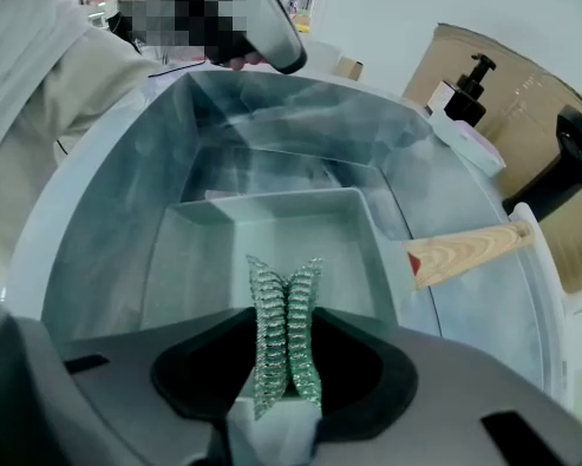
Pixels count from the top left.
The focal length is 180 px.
<question>Roughly how far is the scrubber at (283, 328) from the spot at pixel (316, 76) in the actual scene?</question>
<answer>28.5 centimeters.</answer>
<question>Roughly how far is the spot at pixel (274, 328) from the spot at pixel (181, 85) in the actual scene?</question>
<answer>25.7 centimeters.</answer>
<question>Roughly how far is the spot at pixel (386, 316) from the spot at pixel (299, 176) in the actual scene?</question>
<answer>22.0 centimeters.</answer>
<question>Roughly how far is the spot at pixel (213, 300) from the spot at pixel (208, 218) in the actual scene?</question>
<answer>8.5 centimeters.</answer>
<question>From where this photo was taken, how far away is the scrubber at (283, 328)?</question>
<answer>9.8 centimeters.</answer>
<question>Say the depth of the spot at pixel (316, 76).</question>
<answer>18.9 centimeters.</answer>
<question>Along the viewing direction, how far away is the spot at pixel (299, 176)?</question>
<answer>26.7 centimeters.</answer>
